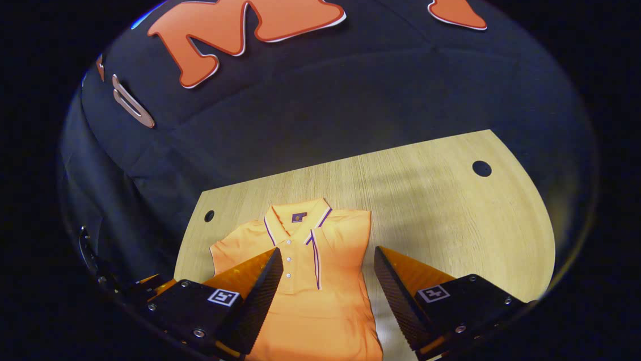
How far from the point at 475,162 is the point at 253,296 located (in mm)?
512

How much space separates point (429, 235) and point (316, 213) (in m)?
0.245

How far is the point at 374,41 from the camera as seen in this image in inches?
8.05

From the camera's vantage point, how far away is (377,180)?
1.381 ft

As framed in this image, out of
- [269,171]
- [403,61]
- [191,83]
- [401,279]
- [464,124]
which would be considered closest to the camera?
[401,279]

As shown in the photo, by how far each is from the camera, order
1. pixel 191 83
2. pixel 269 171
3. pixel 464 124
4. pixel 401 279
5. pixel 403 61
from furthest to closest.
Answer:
pixel 269 171, pixel 464 124, pixel 191 83, pixel 403 61, pixel 401 279

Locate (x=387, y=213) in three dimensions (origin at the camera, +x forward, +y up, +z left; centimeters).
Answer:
(35.3, -7.8, -13.7)

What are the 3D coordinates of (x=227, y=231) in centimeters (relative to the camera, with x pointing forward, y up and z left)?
(46.7, -17.2, 27.3)

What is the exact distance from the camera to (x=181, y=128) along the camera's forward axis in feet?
1.238

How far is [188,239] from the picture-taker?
50.1 centimetres

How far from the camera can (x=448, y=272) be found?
21.8cm

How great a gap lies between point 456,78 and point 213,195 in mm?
856

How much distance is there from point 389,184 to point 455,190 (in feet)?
0.524

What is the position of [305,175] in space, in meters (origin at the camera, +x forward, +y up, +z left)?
(0.521, 0.015, 0.043)

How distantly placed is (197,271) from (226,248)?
15.8 cm

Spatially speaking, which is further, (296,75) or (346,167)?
(346,167)

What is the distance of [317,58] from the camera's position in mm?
244

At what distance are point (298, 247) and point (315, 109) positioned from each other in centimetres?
32.7

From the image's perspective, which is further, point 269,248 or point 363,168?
point 363,168

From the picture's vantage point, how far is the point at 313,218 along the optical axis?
0.395 metres

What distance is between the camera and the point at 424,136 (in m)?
0.413

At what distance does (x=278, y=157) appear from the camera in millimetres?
498

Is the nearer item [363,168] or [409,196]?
[409,196]
